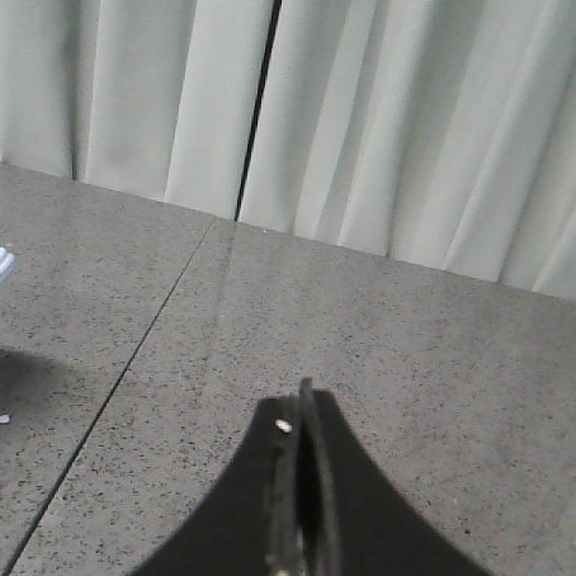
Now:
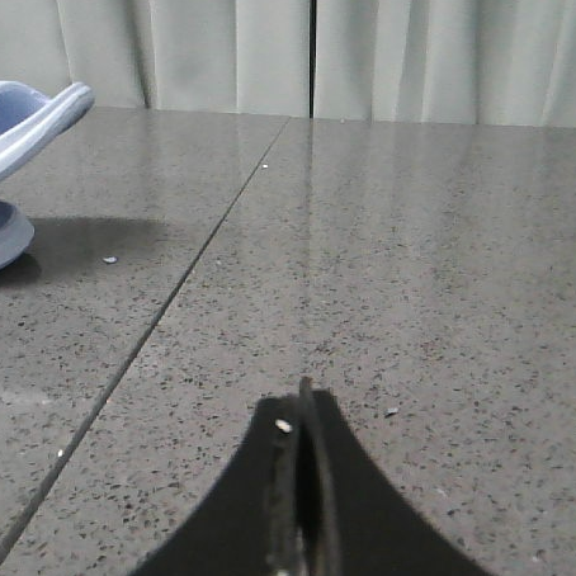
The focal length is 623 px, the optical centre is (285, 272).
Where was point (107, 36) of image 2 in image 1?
[43, 105]
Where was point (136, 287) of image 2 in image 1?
[24, 465]
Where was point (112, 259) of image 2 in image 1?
[5, 418]
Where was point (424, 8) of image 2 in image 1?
[355, 144]
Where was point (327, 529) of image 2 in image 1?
on the gripper
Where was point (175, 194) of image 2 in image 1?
[84, 322]
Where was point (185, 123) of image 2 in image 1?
[110, 208]
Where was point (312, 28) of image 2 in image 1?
[249, 141]
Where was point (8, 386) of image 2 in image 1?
out of view
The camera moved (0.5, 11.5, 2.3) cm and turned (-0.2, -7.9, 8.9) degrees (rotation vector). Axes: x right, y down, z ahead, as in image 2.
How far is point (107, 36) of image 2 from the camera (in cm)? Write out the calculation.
Match in image 1: (43, 105)
Lens distortion: small
Corrected for the turn = (43, 105) rotated by (0.2, 7.9, -8.9) degrees = (115, 141)
Parallax in y = 141 − 36 = 105 px
Pixels from centre = 141 − 272 = -131 px
Depth = (focal length × move down − pixels from centre × move ahead) ÷ parallax = (623 × 11.5 − (-131) × 2.3) ÷ 105 = (7164.5 − (-301.3)) ÷ 105 = 7465.8 ÷ 105 = 71.1 cm
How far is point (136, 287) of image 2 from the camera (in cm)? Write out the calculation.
Match in image 1: (24, 465)
Lens distortion: small
Corrected for the turn = (24, 465) rotated by (0.2, 7.9, -8.9) degrees = (151, 484)
Parallax in y = 484 − 287 = 197 px
Pixels from centre = 484 − 272 = 212 px
Depth = (focal length × move down − pixels from centre × move ahead) ÷ parallax = (623 × 11.5 − 212 × 2.3) ÷ 197 = (7164.5 − 487.6) ÷ 197 = 6676.9 ÷ 197 = 33.9 cm
